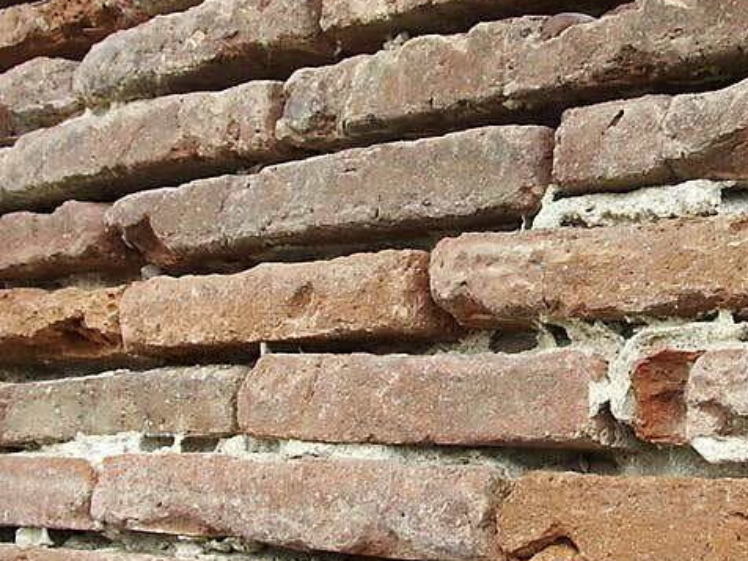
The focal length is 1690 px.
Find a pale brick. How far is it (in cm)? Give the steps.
Position in the image: (308, 502)
Edge pixels: (98, 489), (491, 517)
Apparent size = sqrt((491 - 98)^2 + (517 - 489)^2) = 394 px
True size ≈ 15.7 cm
Depth = focal length * true size / apparent size = 1690 * 15.7 / 394 = 67.3 cm
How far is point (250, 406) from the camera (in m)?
0.702
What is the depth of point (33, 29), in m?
0.848
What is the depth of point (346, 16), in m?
0.712
